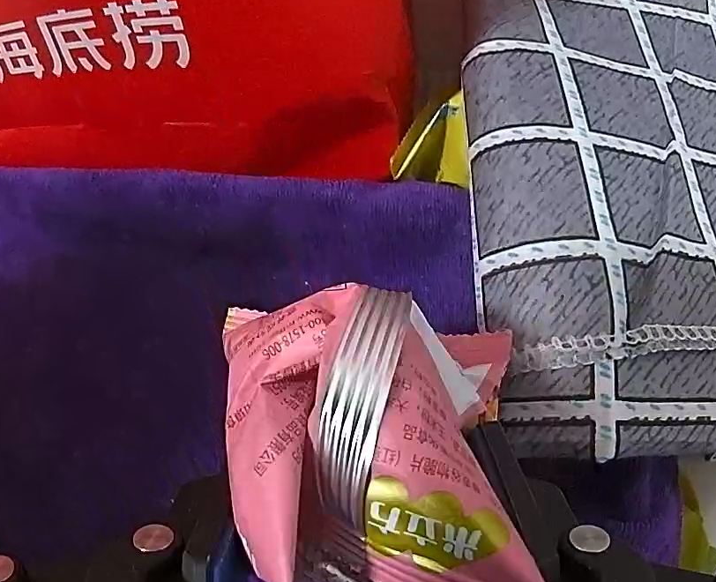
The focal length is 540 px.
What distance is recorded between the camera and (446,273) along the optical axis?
17.6 centimetres

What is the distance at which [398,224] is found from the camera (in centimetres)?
18.0

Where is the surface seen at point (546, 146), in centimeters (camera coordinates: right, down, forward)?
(5.6, -4.3, 15.0)

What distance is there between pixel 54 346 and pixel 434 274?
0.146m

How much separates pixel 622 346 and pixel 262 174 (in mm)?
140

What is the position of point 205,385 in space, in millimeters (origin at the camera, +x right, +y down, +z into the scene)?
(-52, 32, 177)

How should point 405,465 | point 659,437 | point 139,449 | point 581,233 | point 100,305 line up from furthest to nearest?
point 100,305
point 139,449
point 581,233
point 659,437
point 405,465

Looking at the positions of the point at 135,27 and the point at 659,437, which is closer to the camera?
the point at 659,437

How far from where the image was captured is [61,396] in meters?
0.176

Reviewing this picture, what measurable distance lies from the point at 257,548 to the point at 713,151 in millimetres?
183

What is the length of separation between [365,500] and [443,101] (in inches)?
6.29

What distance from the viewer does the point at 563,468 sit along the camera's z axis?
13.3cm

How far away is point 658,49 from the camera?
0.174 m

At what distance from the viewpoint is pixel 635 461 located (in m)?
0.126

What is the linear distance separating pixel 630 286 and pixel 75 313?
0.636 feet

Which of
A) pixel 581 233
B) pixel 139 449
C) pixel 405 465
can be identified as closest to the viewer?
pixel 405 465

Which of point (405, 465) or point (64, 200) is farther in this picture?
point (64, 200)

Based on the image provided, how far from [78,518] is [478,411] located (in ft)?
0.450

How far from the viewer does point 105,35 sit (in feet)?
0.495

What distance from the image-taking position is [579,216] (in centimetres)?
14.0

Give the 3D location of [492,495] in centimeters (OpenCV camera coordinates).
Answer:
(2.0, 3.0, 7.5)

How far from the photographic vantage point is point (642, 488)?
12.3 cm
